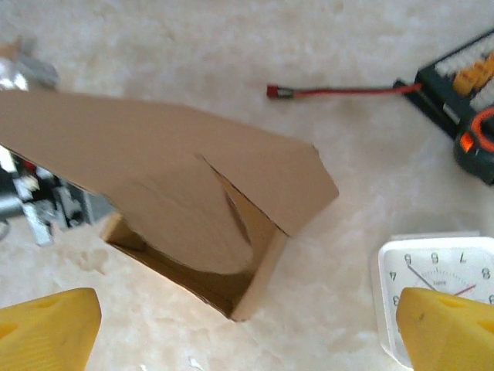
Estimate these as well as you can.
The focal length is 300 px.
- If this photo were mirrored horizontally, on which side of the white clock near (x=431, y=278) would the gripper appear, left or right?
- Right
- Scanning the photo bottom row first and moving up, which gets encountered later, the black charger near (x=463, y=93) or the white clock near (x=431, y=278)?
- The black charger
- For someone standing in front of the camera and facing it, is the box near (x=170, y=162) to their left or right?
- Right
